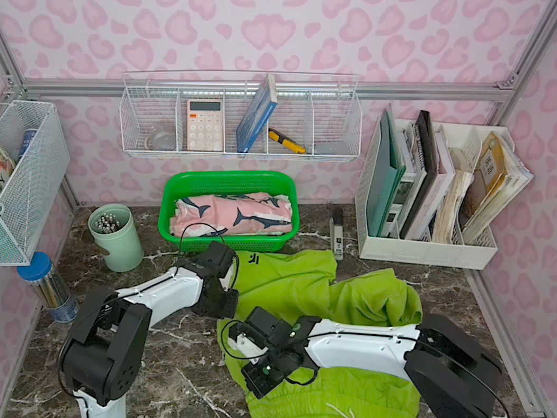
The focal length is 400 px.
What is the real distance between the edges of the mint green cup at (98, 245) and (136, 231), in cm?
10.9
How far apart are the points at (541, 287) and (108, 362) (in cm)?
96.4
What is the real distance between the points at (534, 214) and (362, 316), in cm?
48.1
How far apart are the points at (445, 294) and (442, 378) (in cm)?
62.3
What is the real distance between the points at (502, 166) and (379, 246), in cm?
34.0
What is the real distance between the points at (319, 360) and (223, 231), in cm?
47.8
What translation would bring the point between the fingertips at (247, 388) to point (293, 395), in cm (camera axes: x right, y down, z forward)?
9.8, 1.0, -1.7
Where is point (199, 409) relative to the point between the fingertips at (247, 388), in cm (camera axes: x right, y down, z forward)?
-10.3, 4.0, -1.7
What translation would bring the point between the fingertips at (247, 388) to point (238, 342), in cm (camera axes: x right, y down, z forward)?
-1.9, -11.0, -3.9
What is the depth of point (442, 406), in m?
0.481
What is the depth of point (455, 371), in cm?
50.7
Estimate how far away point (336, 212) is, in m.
1.149
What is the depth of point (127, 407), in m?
0.851
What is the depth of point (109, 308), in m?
0.561
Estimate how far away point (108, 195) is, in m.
1.257
